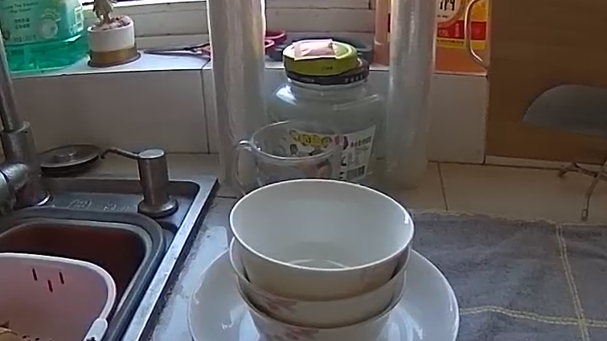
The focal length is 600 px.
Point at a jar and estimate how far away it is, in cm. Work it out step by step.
Position in the image: (328, 92)
Endpoints: (268, 105), (384, 114)
Size in the image = √((384 - 268)² + (114 - 105)²) = 116 px
Physical size ≈ 11.2 cm
Distance from the camera = focal length × physical size / size in the image = 600 × 11.2 / 116 = 57.9 cm
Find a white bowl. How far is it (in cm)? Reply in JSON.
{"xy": [310, 240], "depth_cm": 38.4}
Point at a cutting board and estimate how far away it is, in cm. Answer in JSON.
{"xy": [592, 8], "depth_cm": 51.1}
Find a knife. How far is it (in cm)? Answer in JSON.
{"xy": [578, 109], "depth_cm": 52.6}
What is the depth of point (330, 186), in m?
0.39
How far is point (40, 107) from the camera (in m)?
0.69
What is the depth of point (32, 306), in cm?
53.7
